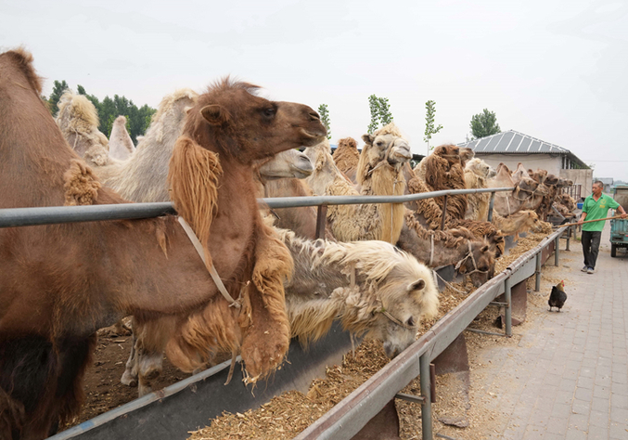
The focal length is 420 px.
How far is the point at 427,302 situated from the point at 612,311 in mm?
5880

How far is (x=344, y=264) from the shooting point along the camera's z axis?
3.13 m

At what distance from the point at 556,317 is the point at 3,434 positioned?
278 inches

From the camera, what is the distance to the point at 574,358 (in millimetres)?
5017

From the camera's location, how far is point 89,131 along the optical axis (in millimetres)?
4629

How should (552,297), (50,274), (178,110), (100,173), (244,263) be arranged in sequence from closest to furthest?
1. (50,274)
2. (244,263)
3. (178,110)
4. (100,173)
5. (552,297)

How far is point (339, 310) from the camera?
3.09m

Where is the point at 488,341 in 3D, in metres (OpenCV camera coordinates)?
(2.27, 1.57, 5.49)

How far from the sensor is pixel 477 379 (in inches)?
172

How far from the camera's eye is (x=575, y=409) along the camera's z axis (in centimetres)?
382

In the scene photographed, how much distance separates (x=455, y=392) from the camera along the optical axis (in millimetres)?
3923

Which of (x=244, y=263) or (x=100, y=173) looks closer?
(x=244, y=263)

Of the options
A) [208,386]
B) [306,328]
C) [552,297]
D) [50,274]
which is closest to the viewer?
[50,274]

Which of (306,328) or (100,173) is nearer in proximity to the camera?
(306,328)

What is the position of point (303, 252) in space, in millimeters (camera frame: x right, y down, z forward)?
(-74, 236, 3152)

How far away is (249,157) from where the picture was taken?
2163 mm

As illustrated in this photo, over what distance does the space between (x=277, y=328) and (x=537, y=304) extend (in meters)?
6.69

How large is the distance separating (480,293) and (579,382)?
1466 millimetres

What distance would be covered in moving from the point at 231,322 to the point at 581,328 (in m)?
6.17

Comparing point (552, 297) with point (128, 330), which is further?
point (552, 297)

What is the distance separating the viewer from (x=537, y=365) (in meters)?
4.81

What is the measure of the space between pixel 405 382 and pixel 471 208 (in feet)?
23.2

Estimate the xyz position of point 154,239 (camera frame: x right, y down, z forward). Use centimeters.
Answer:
(-66, 8, 179)
